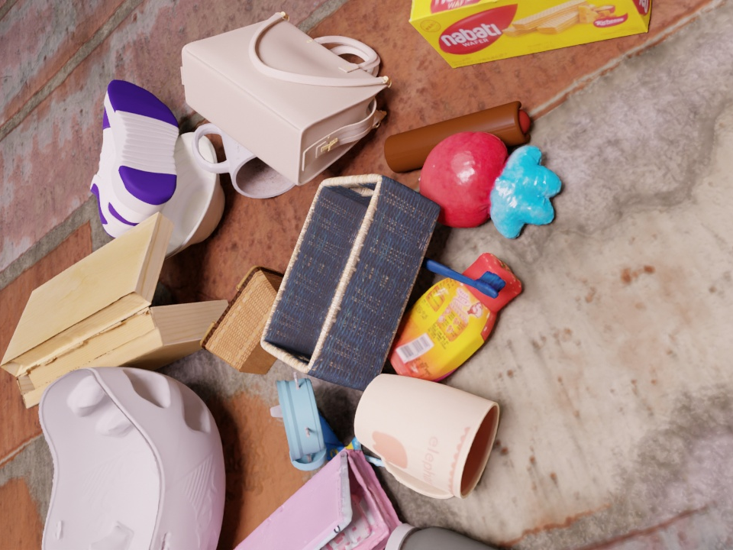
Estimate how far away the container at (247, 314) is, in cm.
76.9
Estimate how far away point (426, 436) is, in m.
0.555
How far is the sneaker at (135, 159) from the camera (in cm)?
88.7
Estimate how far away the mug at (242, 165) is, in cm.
82.3
